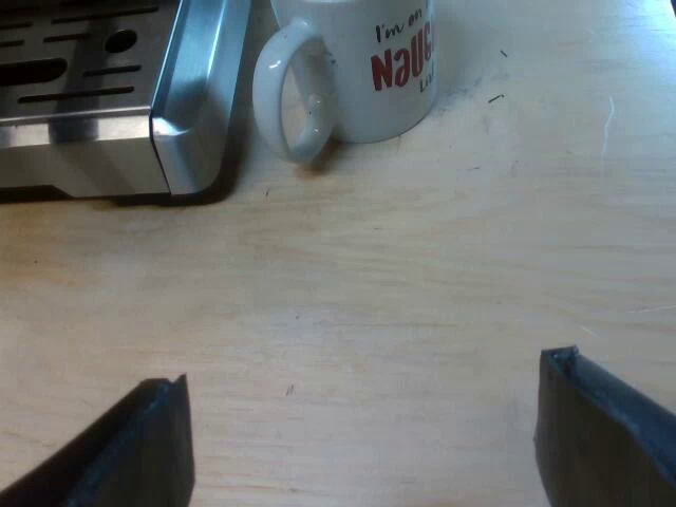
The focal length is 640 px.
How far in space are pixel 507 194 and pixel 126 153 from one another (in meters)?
0.20

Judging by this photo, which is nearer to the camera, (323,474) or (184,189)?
(323,474)

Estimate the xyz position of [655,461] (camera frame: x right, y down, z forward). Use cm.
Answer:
(3.6, 2.3, 7.7)

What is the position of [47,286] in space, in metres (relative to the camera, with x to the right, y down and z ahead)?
(-0.162, 0.012, 0.350)

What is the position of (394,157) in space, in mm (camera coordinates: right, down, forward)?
(26, -60, 359)

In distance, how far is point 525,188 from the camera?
1.100ft

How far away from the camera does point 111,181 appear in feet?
1.13

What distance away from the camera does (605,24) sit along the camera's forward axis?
0.39m

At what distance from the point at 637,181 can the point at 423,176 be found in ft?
0.35

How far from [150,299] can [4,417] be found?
8.7cm

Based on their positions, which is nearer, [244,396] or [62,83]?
[244,396]

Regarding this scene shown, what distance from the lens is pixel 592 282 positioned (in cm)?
30.2

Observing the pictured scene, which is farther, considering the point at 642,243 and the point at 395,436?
the point at 642,243

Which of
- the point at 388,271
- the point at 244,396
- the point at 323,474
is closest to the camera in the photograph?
the point at 323,474

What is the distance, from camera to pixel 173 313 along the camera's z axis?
0.33 meters

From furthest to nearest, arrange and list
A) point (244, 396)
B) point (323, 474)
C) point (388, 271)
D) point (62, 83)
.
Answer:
point (62, 83) > point (388, 271) > point (244, 396) > point (323, 474)

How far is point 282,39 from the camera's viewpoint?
298 mm

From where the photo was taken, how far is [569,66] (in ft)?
1.23

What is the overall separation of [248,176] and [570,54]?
200mm

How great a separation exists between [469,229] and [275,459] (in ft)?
0.48

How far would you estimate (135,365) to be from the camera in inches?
12.48

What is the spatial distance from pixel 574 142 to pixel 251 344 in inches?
7.85

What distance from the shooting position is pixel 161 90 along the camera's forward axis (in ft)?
1.09
